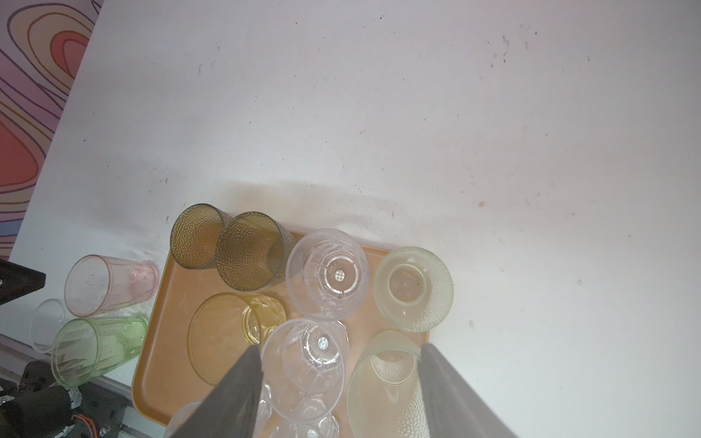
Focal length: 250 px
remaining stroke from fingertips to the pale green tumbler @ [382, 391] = 9 cm
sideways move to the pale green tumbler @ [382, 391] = 5 cm right
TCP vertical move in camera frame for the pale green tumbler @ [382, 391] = down
